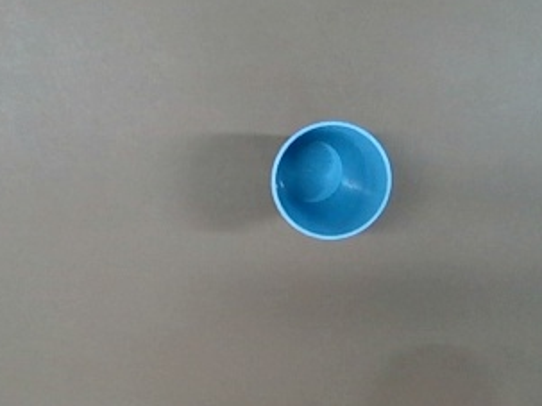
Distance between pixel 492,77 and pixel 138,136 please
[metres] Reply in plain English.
Close to 0.297 m.
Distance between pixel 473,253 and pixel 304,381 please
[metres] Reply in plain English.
Close to 0.182 m.
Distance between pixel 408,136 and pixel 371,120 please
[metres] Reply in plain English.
Close to 0.034 m.
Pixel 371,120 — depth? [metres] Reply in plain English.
About 0.591 m from the camera.
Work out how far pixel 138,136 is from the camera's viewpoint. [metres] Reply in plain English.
Approximately 0.572 m.
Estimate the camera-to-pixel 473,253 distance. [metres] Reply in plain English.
0.613 m or so.
